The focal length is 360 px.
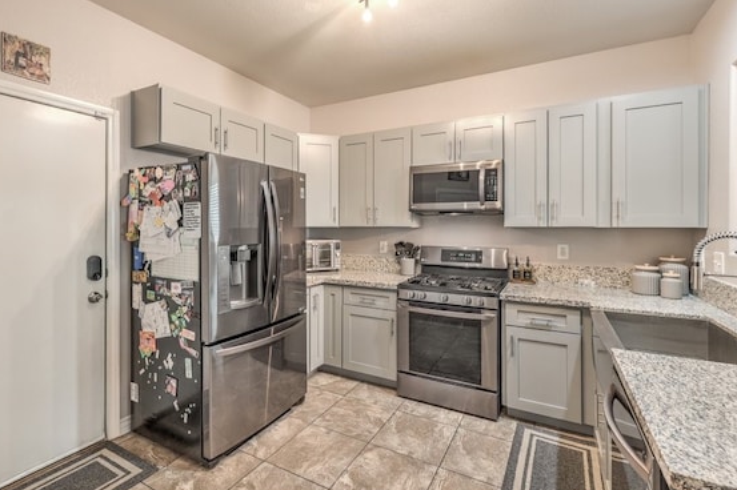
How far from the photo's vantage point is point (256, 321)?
2.18 m

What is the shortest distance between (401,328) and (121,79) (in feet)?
8.37

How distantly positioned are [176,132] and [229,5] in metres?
0.83

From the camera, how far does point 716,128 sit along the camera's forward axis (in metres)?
2.12

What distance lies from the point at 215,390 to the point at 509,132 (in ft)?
8.63

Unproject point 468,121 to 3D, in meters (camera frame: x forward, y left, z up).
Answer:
(2.83, -0.79, 0.98)

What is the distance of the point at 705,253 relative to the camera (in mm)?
2235

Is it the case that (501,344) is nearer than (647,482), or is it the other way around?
(647,482)

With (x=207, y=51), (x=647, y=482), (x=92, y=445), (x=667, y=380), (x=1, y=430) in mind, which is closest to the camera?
(x=647, y=482)

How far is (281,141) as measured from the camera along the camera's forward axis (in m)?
3.12

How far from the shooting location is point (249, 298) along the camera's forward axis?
220cm

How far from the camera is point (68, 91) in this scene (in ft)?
6.61

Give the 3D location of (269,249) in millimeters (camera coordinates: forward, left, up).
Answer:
(2229, 618, -27)

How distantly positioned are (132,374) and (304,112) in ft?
9.60

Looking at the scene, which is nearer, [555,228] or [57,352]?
[57,352]

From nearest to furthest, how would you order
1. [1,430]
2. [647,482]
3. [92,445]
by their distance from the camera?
[647,482]
[1,430]
[92,445]

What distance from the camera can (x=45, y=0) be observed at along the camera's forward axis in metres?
1.91

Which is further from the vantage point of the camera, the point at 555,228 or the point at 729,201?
the point at 555,228

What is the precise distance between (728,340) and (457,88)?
8.36ft

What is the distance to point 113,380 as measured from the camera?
2.23 m

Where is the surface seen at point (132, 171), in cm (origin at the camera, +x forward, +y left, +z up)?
(221, 148, 47)

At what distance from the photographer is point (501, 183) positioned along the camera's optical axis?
2.69 metres

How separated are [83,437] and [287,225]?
1.74m
